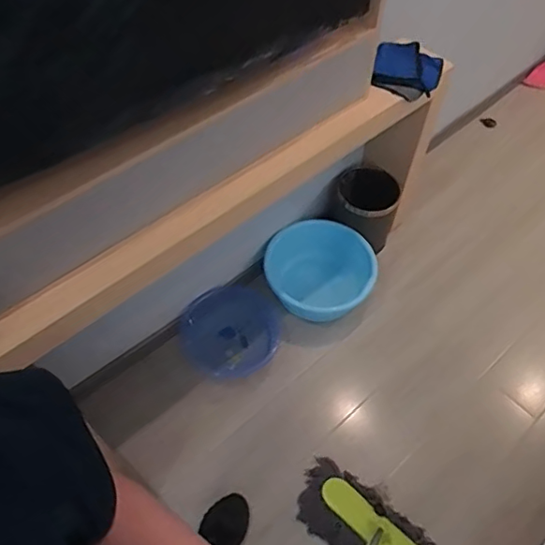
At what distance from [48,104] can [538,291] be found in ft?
5.243

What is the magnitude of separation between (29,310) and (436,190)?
155.4 cm

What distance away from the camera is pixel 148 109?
0.973 m

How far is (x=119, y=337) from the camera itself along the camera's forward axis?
1.635 m

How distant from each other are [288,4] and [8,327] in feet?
2.894

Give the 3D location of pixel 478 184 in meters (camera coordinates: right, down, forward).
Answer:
(0.787, -0.337, 2.028)

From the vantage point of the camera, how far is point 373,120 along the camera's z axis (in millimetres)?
1389

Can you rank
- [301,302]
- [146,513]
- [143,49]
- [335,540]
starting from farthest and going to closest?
[301,302], [335,540], [143,49], [146,513]

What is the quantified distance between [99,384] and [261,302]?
582 mm

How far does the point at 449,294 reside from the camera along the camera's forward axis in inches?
73.02

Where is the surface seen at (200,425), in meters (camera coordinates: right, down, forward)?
(-0.218, 0.466, 1.620)

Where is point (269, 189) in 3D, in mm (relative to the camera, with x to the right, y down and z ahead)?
(-8, -194, 1249)

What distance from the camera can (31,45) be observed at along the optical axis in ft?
2.654

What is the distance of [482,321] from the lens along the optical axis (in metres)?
1.794

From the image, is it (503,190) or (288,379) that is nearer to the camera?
(288,379)

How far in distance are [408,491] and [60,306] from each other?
110.0cm

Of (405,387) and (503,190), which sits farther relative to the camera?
(503,190)

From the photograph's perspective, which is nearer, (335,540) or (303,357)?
(335,540)

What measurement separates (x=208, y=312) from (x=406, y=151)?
32.85 inches

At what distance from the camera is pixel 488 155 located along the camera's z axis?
2197mm

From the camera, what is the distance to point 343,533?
142.8cm

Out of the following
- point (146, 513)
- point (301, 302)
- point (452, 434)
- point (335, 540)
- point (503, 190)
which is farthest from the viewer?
point (503, 190)

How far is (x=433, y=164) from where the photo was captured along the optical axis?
2.082 m
